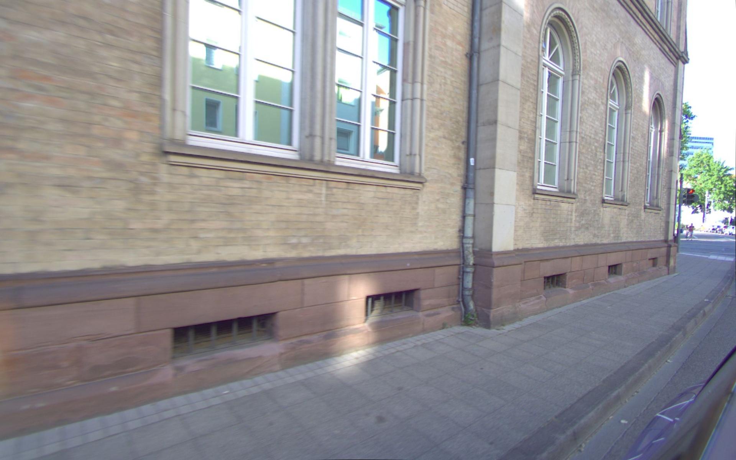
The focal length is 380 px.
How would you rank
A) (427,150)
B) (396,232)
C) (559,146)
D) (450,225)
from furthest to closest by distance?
1. (559,146)
2. (450,225)
3. (427,150)
4. (396,232)

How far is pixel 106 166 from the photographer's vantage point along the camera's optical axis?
2539 millimetres

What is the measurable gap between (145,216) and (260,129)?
1368mm

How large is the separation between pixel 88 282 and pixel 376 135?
3.29 meters

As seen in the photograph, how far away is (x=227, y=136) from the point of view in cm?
327

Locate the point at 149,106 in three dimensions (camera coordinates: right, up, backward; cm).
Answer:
(-150, 80, -267)

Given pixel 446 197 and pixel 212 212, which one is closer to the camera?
pixel 212 212

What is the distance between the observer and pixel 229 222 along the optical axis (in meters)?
3.08

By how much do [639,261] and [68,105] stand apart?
10.6 metres

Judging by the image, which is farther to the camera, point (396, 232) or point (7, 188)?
point (396, 232)

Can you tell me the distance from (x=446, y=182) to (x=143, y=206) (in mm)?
3396

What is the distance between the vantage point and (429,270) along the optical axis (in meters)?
4.53

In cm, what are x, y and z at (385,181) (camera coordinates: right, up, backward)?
(25, 46, -414)

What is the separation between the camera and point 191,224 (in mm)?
2899

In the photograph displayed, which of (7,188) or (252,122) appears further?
(252,122)

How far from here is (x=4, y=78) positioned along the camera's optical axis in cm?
220

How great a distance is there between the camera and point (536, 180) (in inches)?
223

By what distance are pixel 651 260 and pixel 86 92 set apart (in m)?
11.7

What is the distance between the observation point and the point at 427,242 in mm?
4640

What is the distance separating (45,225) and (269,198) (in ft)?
4.95

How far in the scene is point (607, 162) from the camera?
28.4ft

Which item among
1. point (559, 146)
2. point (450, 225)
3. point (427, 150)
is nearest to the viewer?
point (427, 150)

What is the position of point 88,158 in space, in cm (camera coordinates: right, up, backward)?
(-178, 42, -246)
